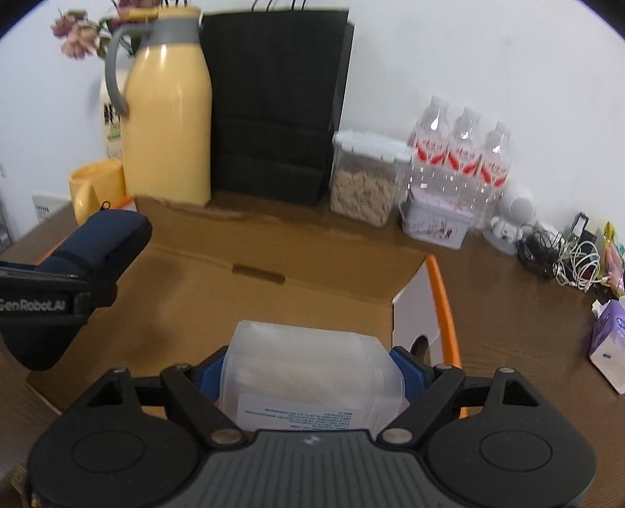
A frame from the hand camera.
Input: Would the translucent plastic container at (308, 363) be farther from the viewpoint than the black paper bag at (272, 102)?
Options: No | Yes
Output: No
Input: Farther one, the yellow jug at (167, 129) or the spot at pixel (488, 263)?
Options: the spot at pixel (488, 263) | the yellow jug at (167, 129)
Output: the spot at pixel (488, 263)
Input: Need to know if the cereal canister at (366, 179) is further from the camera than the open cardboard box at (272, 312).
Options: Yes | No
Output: Yes
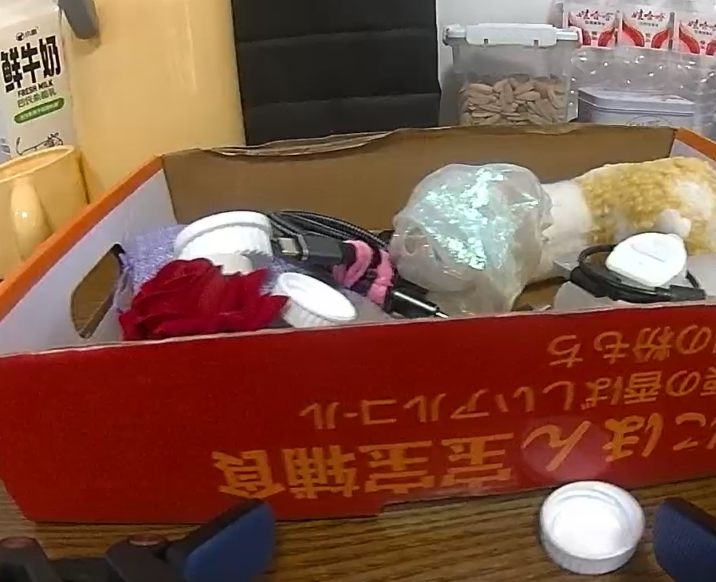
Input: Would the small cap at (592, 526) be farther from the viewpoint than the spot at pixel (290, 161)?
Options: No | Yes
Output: No
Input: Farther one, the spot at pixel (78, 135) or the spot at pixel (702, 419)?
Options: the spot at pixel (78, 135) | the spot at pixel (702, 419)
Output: the spot at pixel (78, 135)
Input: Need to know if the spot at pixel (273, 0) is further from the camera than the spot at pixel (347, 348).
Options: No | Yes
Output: Yes
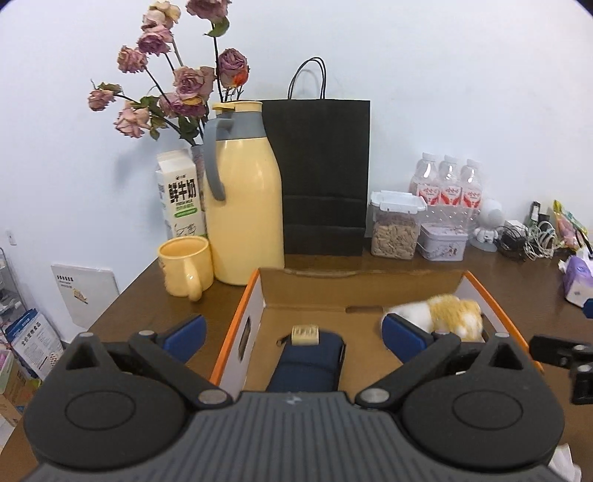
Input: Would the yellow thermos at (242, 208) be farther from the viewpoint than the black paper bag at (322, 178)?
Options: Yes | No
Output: No
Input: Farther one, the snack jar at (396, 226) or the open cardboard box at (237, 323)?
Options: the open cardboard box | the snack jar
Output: the snack jar
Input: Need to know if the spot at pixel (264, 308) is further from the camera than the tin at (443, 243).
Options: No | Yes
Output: No
